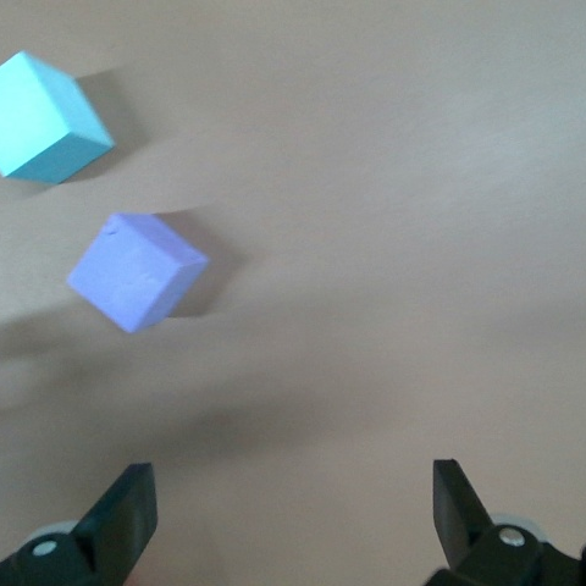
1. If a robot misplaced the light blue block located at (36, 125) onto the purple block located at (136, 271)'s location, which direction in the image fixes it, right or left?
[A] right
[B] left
[B] left
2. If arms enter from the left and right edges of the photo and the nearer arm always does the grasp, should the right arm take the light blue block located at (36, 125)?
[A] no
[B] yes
[A] no
